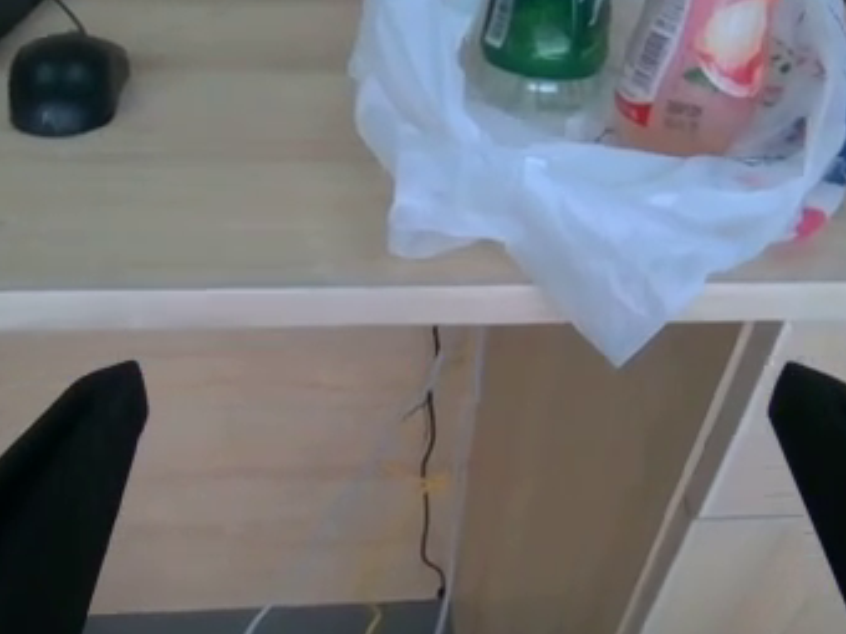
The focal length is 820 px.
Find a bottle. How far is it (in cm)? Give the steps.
Position in the image: (690, 85)
Edge pixels: (635, 34), (768, 66)
Span in the image = sqrt((768 - 635)^2 + (66 - 34)^2) = 137 px
Actual span ≈ 6.0 cm
Depth = focal length * actual span / span in the image = 820 * 6.0 / 137 = 35.9 cm
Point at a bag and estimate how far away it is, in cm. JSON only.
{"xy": [623, 222], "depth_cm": 27.4}
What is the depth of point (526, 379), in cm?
72.2
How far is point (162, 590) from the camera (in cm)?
116.9
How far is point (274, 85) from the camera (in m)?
0.439
